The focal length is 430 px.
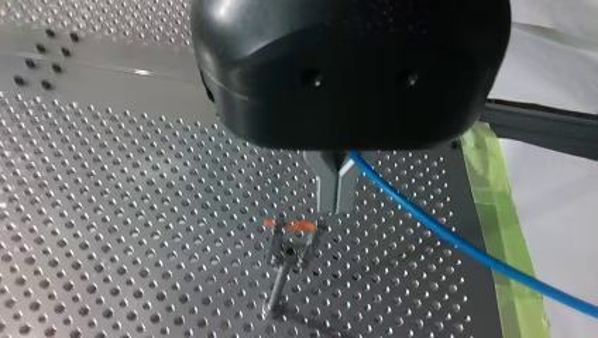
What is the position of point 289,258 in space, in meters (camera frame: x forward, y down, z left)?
(0.300, 0.053, 0.010)

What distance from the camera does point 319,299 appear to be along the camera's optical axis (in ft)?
1.33

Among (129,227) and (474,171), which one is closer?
(129,227)

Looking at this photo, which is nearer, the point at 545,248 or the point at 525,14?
the point at 545,248

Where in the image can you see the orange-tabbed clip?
[288, 234]

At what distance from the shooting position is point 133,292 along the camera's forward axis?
383 mm

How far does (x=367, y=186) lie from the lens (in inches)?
19.37

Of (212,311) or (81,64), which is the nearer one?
(212,311)

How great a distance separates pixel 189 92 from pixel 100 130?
11.3cm

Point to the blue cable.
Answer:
(453, 244)

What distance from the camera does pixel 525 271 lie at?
46.1cm

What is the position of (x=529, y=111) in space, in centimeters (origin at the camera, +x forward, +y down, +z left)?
(62.1, -10.2, -32.5)

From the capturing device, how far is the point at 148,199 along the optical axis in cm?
44.2

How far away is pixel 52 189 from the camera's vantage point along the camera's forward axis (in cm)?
42.7

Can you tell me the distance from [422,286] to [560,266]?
16.9 centimetres

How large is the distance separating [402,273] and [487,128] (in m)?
0.26

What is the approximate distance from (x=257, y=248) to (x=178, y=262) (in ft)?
0.25

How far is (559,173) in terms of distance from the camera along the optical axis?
0.55 metres

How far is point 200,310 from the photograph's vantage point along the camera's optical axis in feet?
1.26
